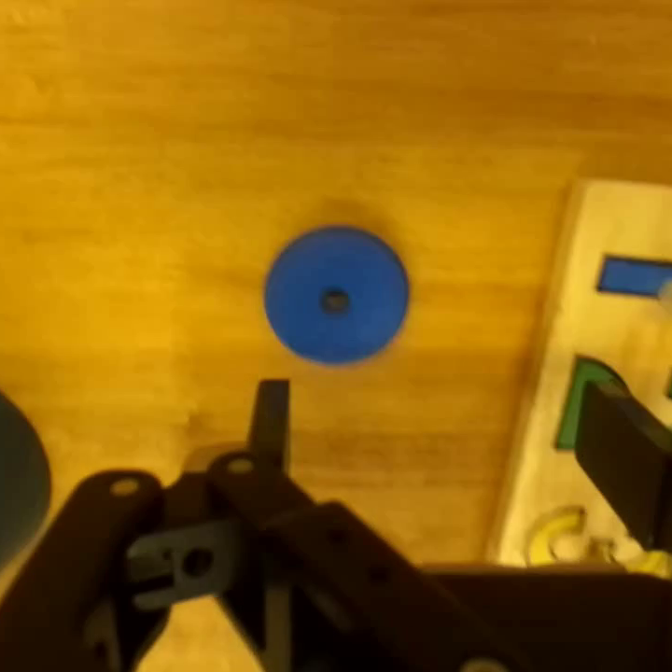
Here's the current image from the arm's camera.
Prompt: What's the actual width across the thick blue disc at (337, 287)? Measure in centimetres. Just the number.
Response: 3.8

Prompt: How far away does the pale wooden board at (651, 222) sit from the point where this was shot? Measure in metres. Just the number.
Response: 0.175

